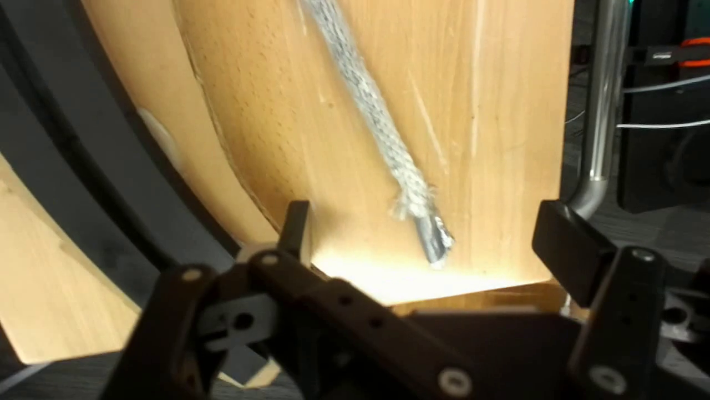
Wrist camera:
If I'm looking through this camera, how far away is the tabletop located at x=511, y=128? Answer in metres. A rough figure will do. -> 0.31 meters.
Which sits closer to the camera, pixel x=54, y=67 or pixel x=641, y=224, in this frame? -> Pixel x=54, y=67.
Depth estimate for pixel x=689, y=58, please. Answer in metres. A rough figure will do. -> 0.43 meters.
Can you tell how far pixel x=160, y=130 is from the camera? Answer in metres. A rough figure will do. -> 0.22 meters.
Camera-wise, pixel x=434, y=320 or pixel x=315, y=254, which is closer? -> Pixel x=434, y=320.
